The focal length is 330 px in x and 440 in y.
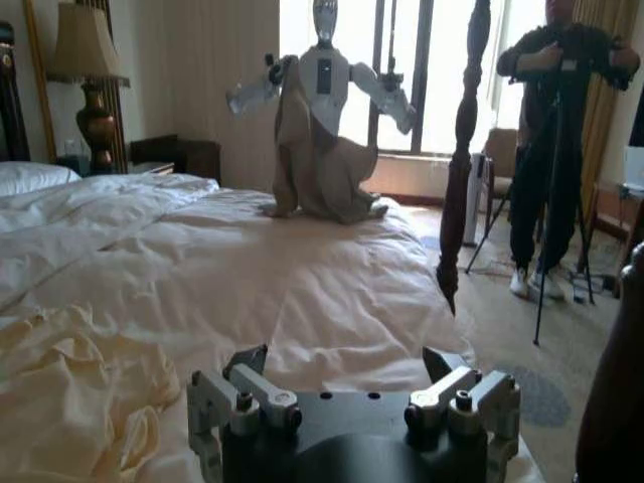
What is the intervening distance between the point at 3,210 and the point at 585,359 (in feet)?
8.306

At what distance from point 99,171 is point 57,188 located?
3.111 feet

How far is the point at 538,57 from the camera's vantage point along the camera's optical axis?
1978mm

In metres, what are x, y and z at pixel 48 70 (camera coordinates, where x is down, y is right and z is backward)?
(-0.792, -1.672, -1.959)

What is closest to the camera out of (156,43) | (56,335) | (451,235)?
(56,335)

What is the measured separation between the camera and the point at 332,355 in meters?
0.617

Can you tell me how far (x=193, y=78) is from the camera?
339.5 cm

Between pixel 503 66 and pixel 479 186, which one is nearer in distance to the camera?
pixel 503 66

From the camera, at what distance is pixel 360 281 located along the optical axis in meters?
0.893

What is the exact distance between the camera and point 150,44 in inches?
119.96

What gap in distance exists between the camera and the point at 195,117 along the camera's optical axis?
3.454 meters

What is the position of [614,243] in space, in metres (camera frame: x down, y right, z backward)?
(-0.026, 3.041, -3.441)

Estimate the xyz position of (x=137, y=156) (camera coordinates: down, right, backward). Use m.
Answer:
(-0.566, -1.585, -2.730)

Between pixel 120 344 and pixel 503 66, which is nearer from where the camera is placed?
pixel 120 344

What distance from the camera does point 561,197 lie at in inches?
87.69

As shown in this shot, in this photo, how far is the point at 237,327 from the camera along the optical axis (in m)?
0.712

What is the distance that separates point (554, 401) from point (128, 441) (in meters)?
1.663

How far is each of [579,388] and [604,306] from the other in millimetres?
1073

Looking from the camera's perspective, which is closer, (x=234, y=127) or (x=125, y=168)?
(x=125, y=168)

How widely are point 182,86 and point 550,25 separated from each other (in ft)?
10.572

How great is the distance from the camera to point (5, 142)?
1746 mm

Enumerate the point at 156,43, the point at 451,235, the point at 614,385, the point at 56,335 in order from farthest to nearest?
the point at 156,43, the point at 451,235, the point at 56,335, the point at 614,385

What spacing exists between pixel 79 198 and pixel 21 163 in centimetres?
77.3
